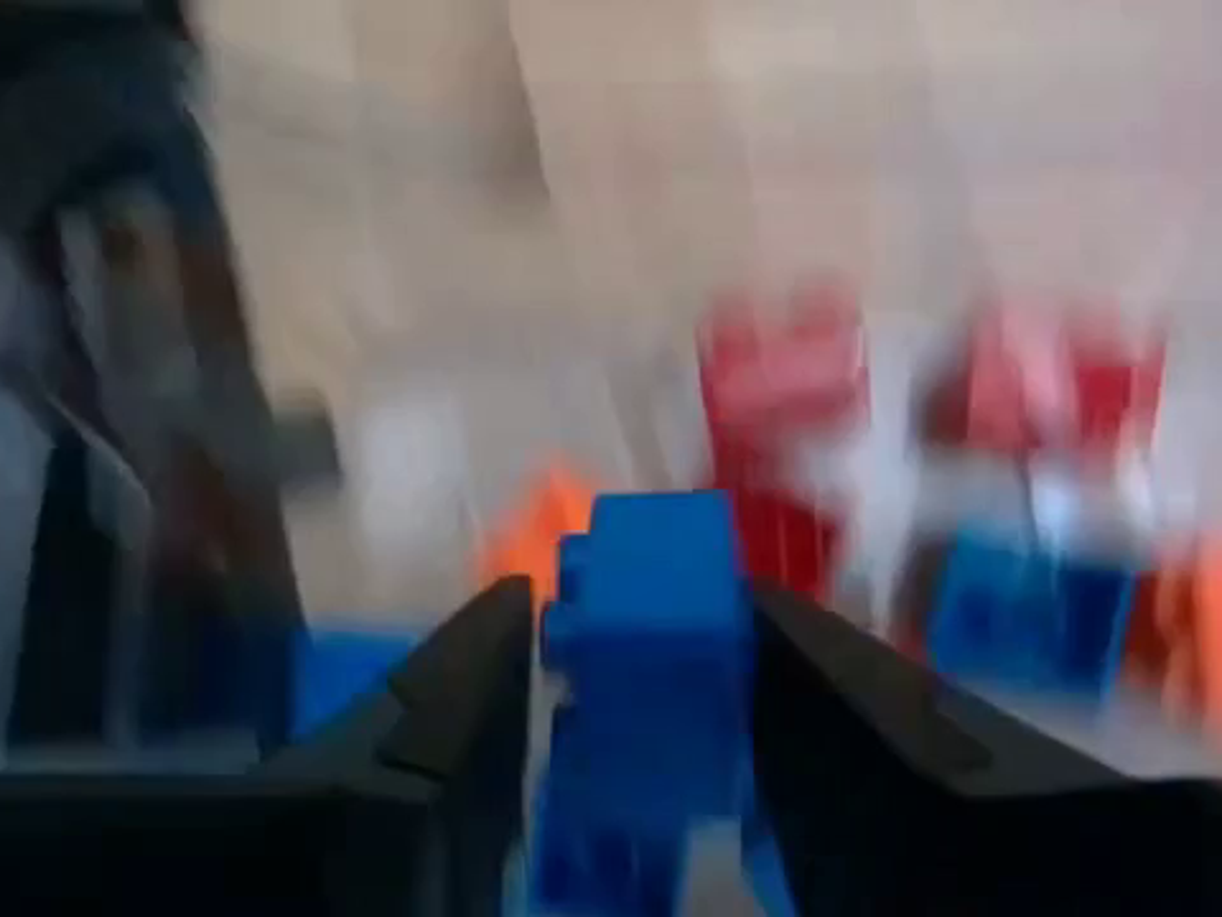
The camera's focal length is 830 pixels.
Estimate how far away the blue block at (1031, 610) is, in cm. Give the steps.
Physical span: about 2.5 cm
Edge pixels: (1017, 683), (1043, 556)
Span in the image = sqrt((1043 - 1017)^2 + (683 - 556)^2) = 130 px
Depth = focal length * physical span / span in the image = 830 * 2.5 / 130 = 16.0 cm
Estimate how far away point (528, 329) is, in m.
0.21
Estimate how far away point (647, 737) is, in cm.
9.9
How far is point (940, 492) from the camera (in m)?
0.18
